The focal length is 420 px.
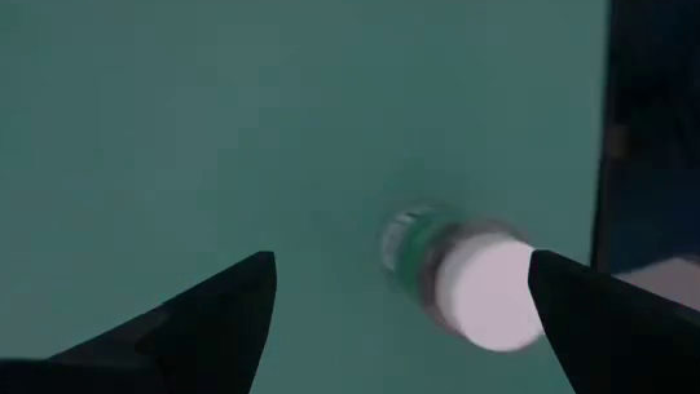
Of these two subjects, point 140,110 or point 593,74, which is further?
point 593,74

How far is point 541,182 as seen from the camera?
12.51 inches

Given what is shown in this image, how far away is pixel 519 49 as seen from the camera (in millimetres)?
309

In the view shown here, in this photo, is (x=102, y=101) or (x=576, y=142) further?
(x=576, y=142)

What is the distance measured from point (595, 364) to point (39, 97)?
310 millimetres

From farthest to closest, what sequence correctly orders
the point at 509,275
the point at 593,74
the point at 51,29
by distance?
the point at 593,74 → the point at 51,29 → the point at 509,275

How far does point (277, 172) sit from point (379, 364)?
0.512 feet

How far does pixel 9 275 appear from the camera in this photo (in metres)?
0.260

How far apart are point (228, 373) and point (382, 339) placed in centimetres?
23.5

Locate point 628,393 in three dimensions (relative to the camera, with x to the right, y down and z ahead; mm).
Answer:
(49, 34, 71)

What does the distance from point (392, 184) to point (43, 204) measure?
0.727 ft

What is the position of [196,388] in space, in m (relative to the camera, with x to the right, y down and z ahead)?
(-0.025, 0.032, 0.070)

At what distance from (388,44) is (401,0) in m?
0.032

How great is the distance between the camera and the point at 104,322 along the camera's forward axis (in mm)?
269

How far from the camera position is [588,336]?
81 mm

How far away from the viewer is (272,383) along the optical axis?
0.947ft

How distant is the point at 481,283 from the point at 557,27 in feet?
0.780

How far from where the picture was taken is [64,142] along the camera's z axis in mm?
262

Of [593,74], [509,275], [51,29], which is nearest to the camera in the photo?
[509,275]

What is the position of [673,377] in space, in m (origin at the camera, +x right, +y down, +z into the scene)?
(0.049, 0.028, 0.061)

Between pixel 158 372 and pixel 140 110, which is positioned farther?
pixel 140 110

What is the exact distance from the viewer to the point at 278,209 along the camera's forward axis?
0.935ft

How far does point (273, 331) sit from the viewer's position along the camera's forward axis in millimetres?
287
